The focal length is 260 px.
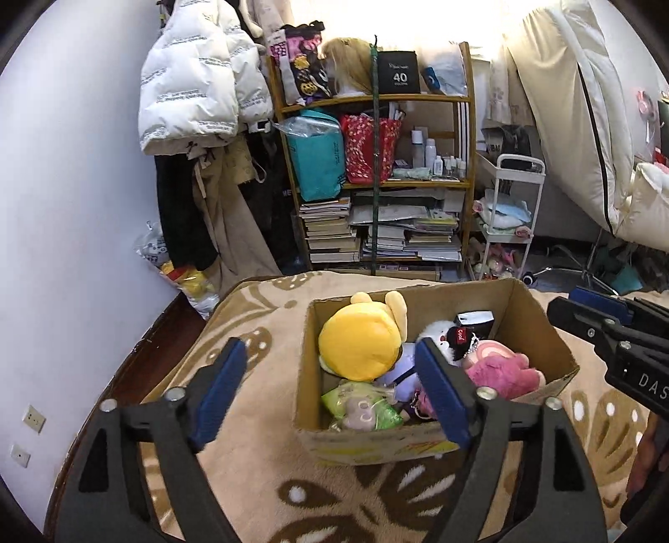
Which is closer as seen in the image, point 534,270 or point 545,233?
point 534,270

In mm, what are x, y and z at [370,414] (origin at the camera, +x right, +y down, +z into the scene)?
(37, 131, 211)

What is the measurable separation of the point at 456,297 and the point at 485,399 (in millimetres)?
213

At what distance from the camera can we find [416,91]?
0.680 meters

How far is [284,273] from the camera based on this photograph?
116.5 cm

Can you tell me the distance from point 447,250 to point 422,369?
1.024 metres

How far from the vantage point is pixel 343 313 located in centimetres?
24.4

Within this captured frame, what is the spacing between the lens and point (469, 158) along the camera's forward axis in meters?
0.758

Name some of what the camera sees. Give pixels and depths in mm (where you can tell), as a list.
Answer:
- green pouch toy [360,407]: 216 mm
- beige patterned blanket [251,468]: 211 mm
- cardboard box [540,330]: 199 mm
- white puffer jacket [192,79]: 453 mm
- wooden shelf [418,184]: 864 mm
- white fluffy toy [435,334]

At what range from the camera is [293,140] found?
0.786m

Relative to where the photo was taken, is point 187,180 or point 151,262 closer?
point 187,180

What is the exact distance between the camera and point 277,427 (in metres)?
0.252

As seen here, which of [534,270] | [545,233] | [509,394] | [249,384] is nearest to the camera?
[509,394]

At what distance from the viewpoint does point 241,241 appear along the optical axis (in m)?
0.989

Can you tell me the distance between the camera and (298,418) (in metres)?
0.158

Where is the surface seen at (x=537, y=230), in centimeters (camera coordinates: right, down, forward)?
(113.9, -23.0, 107.4)

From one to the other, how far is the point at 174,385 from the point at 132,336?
0.795 m

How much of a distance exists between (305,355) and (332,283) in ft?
0.895
